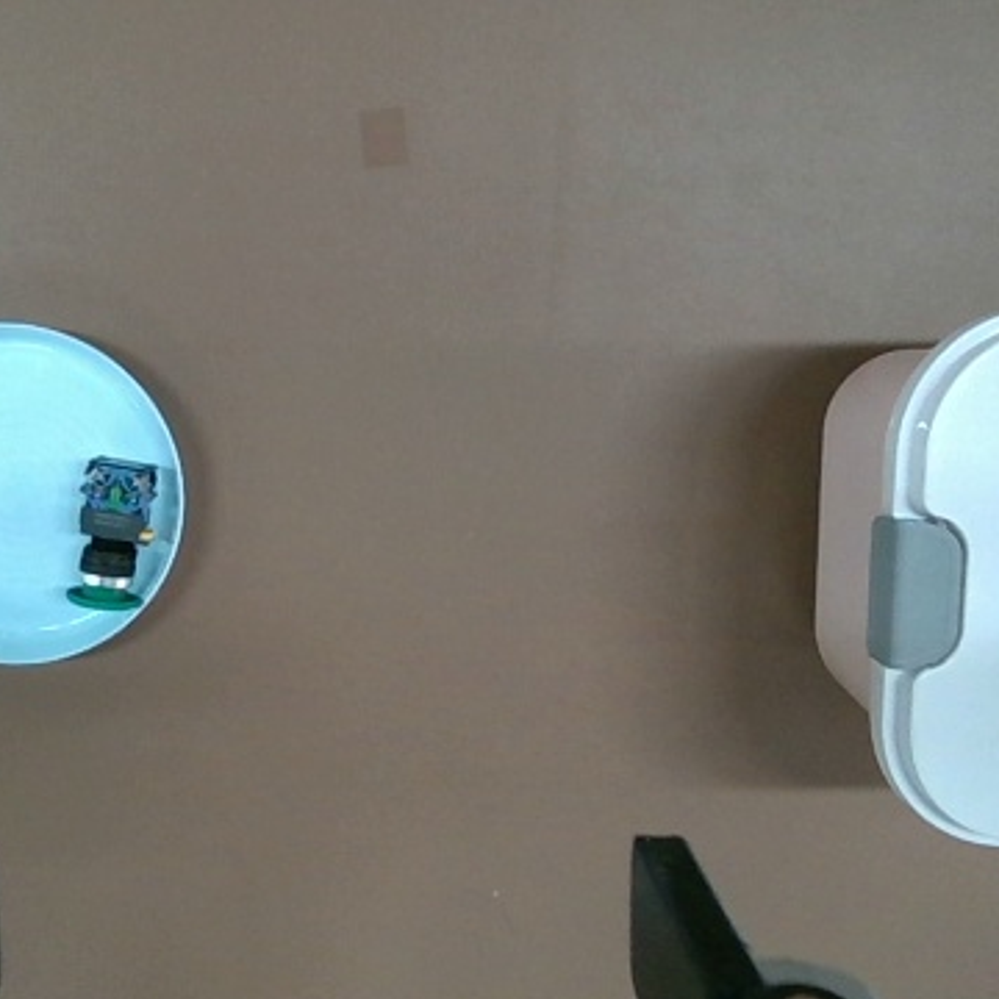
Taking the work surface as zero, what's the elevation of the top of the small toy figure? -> 0.027m
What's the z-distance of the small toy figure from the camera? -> 0.561m
